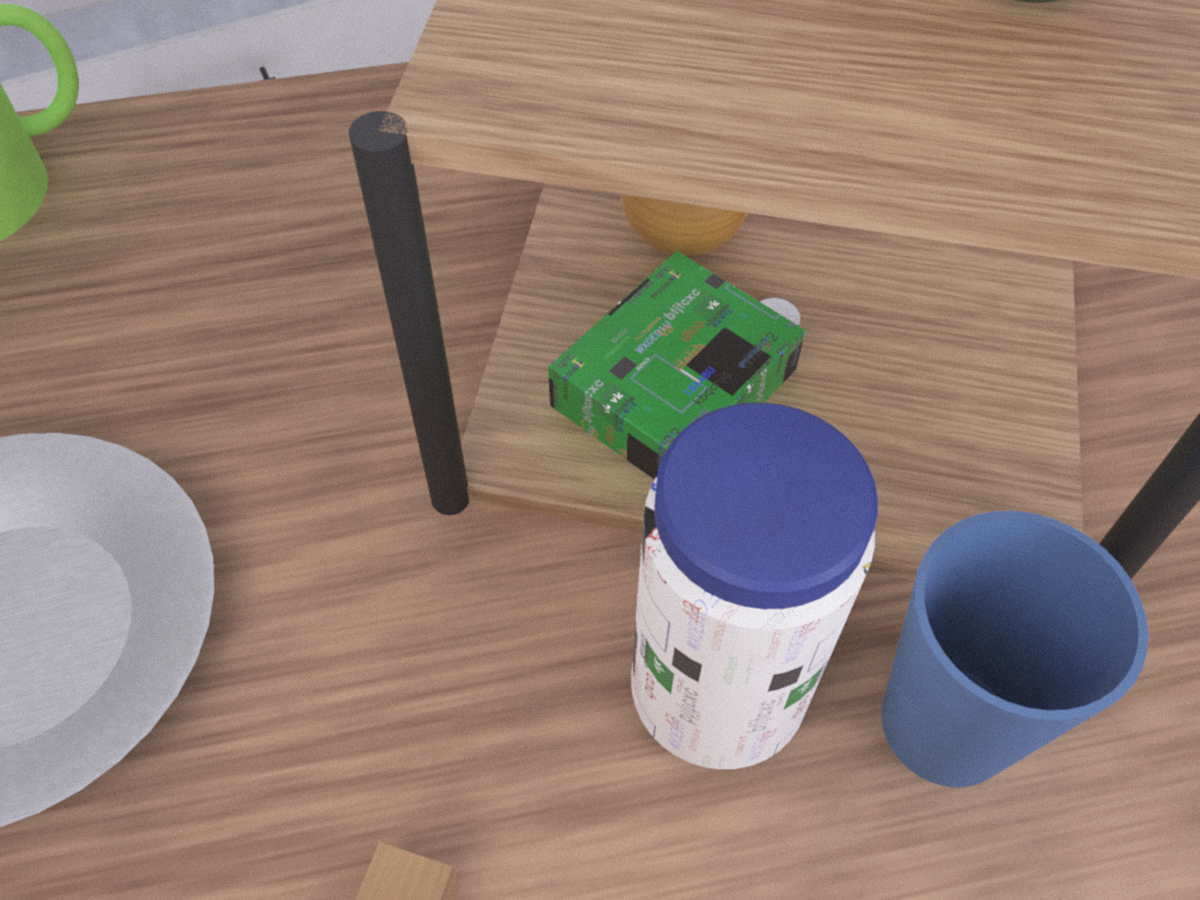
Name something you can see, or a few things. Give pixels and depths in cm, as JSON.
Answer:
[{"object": "box", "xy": [671, 360], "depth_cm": 48.8}, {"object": "cup", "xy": [1012, 641], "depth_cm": 42.3}]

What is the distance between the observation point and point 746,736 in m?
0.397

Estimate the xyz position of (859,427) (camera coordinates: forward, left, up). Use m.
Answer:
(0.506, -0.115, 0.010)

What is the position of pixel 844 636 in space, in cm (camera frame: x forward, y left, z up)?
(46.3, -9.9, -7.5)

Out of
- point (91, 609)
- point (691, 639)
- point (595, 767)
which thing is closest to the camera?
point (691, 639)

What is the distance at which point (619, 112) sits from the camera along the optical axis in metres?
0.332

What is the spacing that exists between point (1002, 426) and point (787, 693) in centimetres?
20.0

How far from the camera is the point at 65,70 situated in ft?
1.877

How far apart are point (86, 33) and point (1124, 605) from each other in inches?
63.58

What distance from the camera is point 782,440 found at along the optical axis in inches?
13.15

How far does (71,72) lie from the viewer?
574 millimetres

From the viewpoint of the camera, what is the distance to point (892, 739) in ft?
1.414

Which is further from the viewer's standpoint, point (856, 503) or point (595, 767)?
point (595, 767)

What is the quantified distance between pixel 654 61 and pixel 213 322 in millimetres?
293

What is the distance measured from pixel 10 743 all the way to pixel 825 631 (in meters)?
0.309

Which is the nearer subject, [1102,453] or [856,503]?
[856,503]

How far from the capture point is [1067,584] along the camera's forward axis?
15.26 inches

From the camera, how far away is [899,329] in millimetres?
537
